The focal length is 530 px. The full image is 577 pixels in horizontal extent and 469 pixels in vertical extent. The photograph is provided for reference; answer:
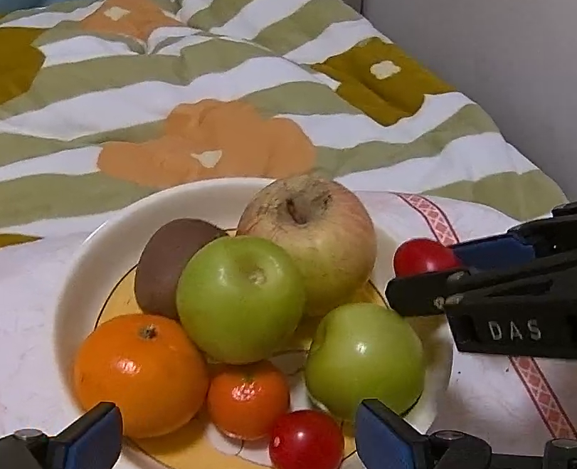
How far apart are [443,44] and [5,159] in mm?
972

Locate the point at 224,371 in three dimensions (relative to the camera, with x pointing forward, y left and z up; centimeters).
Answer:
(22.7, 2.8, -6.0)

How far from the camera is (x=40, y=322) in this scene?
274 millimetres

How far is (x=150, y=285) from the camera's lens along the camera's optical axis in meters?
0.260

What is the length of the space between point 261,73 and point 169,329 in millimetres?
649

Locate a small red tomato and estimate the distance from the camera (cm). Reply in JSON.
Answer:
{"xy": [308, 447], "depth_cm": 20.8}

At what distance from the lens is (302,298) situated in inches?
8.83

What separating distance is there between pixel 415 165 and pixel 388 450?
61.3 centimetres

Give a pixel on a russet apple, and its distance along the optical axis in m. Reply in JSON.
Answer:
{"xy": [311, 232], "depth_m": 0.251}

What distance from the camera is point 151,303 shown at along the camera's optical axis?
25.9 centimetres

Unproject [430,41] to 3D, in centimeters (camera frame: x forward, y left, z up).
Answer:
(120.4, -35.0, 47.2)

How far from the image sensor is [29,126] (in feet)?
2.321

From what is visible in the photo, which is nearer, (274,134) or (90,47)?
(274,134)

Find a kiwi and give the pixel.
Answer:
[169,260]

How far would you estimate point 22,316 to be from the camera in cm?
27.5

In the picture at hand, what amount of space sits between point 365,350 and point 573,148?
2.804ft

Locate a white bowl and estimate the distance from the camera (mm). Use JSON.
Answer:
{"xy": [84, 289], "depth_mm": 266}

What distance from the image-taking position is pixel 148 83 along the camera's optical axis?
2.509 ft

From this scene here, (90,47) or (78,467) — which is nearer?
(78,467)

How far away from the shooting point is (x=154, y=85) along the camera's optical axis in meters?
0.765

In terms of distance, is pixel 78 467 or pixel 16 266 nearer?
pixel 78 467
